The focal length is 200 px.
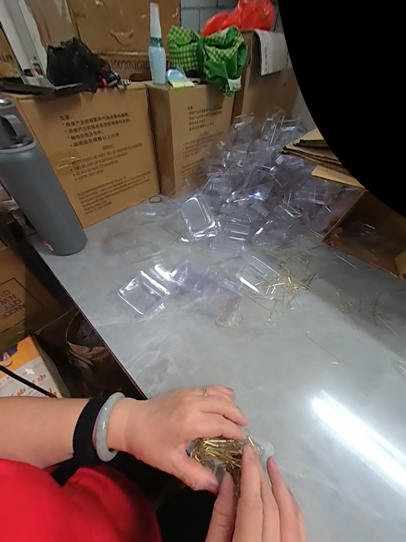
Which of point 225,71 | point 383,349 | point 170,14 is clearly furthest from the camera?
point 170,14

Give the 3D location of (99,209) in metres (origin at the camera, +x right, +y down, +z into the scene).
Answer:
(-0.288, -0.170, 0.549)

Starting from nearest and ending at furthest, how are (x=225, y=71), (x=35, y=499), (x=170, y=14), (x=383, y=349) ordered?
(x=35, y=499) → (x=383, y=349) → (x=225, y=71) → (x=170, y=14)

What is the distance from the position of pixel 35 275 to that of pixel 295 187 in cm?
86.1

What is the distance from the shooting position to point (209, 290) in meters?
0.413

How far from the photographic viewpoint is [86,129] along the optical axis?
43.1 centimetres

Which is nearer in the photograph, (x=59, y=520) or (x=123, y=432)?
(x=59, y=520)

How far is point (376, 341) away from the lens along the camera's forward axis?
0.357 meters

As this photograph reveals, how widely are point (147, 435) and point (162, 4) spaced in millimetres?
976

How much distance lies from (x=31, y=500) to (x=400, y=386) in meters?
0.479

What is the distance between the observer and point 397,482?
0.234 m

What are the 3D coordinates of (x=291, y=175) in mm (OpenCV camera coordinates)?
(273, -295, 605)

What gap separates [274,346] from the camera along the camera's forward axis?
34.2cm

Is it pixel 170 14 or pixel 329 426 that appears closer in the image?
pixel 329 426

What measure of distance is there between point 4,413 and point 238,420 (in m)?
0.286

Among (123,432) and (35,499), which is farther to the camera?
(123,432)

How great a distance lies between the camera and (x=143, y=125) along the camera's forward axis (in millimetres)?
513

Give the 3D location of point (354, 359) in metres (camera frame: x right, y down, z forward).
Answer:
(0.256, 0.151, 0.334)

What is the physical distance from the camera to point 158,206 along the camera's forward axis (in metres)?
0.627

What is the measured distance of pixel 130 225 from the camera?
548 mm

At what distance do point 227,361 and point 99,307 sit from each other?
0.258 meters

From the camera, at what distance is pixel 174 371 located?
1.016ft

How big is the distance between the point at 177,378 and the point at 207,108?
0.684 m
